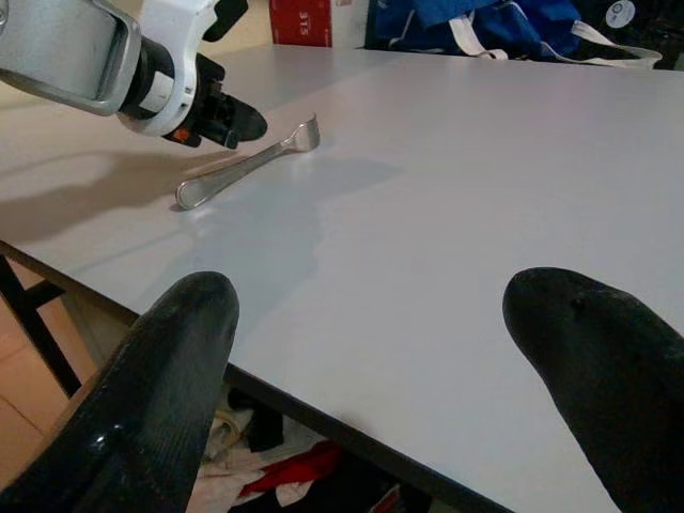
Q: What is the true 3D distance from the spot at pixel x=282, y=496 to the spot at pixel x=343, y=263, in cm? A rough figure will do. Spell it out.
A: Fifty-three centimetres
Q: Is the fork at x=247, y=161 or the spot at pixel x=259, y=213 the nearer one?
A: The spot at pixel x=259, y=213
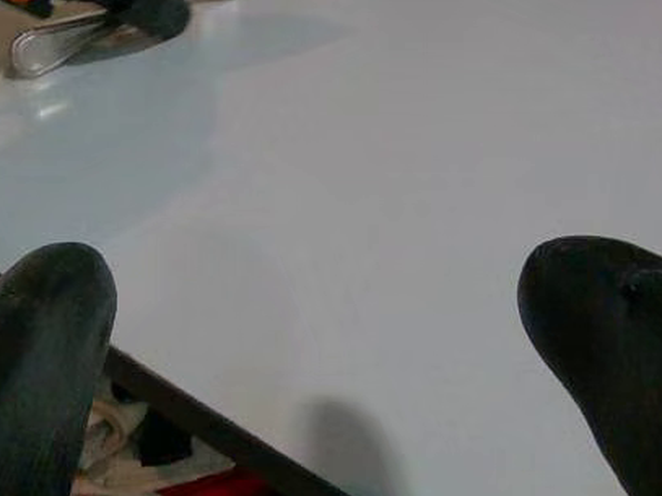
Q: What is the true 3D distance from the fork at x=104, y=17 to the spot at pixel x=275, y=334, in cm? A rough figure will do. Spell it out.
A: Twenty-two centimetres
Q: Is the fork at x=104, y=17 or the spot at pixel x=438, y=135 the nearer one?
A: The spot at pixel x=438, y=135
